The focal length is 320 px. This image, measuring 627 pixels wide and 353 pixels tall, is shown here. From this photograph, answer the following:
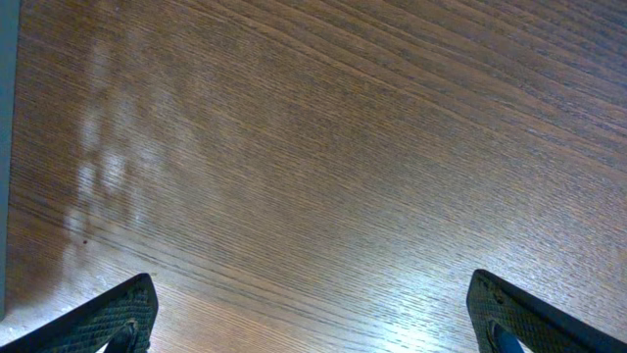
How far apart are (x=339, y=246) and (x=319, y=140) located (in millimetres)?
66

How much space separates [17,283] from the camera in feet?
0.804

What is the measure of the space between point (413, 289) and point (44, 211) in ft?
0.827

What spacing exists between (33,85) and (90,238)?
4.04 inches

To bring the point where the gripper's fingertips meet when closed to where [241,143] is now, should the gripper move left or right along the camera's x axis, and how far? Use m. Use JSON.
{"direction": "left", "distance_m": 0.040}

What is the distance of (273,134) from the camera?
6.87 inches

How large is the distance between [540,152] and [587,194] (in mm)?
35

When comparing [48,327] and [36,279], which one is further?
[36,279]

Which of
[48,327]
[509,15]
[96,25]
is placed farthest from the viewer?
[96,25]

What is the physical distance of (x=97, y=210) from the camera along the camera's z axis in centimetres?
21.0

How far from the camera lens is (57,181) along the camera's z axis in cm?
20.6

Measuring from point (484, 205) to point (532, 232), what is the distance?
31 mm

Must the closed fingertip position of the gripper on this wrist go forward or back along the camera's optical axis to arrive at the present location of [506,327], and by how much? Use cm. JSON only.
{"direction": "back", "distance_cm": 1.9}

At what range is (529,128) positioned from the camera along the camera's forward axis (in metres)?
0.155

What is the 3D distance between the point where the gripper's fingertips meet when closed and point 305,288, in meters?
0.119

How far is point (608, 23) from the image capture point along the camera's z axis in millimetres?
136

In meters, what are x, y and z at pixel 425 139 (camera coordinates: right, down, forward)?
(0.057, -0.019, 0.164)

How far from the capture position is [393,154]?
16.9 centimetres

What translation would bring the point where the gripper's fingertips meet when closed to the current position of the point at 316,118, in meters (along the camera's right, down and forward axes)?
(0.002, -0.065, 0.073)

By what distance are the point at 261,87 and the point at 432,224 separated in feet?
0.395

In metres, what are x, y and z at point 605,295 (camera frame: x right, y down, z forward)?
(0.166, 0.067, 0.179)

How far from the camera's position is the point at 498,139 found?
159mm

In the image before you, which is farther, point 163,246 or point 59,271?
point 59,271

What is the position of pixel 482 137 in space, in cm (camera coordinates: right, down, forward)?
(8.5, -2.0, 16.0)

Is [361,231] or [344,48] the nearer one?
[344,48]

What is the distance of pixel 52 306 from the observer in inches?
9.80

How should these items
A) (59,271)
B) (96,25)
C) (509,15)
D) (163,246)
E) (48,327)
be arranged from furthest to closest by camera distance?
(59,271)
(163,246)
(96,25)
(509,15)
(48,327)
